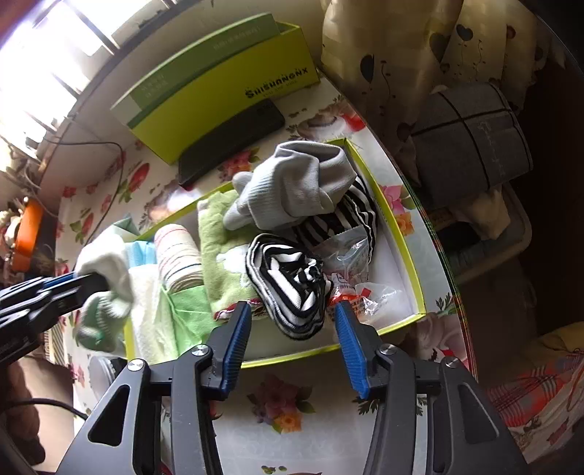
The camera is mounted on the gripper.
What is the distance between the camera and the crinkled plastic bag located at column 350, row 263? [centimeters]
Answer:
14.3
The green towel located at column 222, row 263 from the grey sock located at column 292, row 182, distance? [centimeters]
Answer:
7.8
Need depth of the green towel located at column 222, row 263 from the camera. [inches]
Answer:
6.4
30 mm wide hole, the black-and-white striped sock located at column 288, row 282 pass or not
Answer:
no
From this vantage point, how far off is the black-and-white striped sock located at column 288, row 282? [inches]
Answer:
4.9
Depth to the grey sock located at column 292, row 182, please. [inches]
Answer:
5.6
